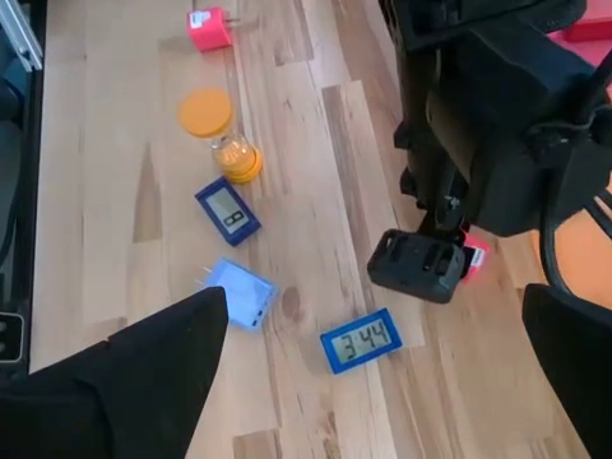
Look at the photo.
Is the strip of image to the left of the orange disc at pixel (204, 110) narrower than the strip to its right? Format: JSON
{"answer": "yes"}
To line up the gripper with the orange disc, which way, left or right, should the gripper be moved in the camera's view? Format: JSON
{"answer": "left"}
